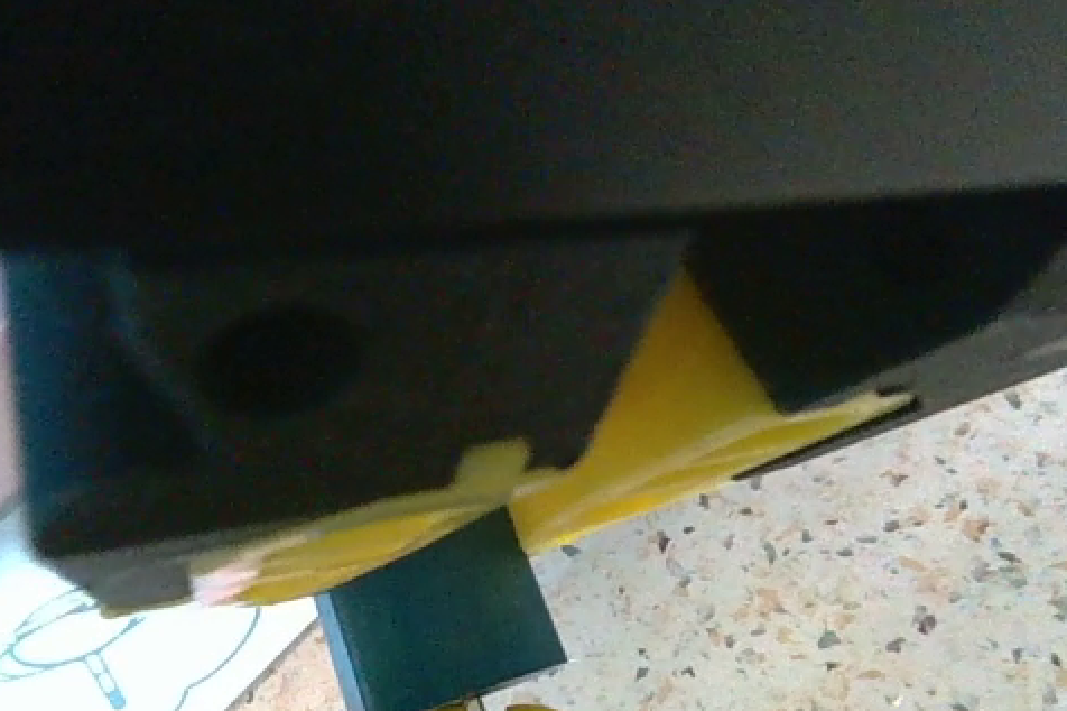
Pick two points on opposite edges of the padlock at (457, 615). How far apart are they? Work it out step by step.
Physical span ≈ 2.3 cm
Opposite edges: (334, 664), (539, 584)
Span in the image = √((539 - 334)² + (664 - 584)²) = 220 px
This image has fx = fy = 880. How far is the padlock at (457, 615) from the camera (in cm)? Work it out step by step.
Depth = focal length × physical span / span in the image = 880 × 2.3 / 220 = 9.2 cm
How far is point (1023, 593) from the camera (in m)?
0.112
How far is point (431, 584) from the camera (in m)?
0.086
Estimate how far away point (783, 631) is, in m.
0.124
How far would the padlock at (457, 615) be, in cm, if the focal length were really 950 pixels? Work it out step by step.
Depth = focal length × physical span / span in the image = 950 × 2.3 / 220 = 9.9 cm
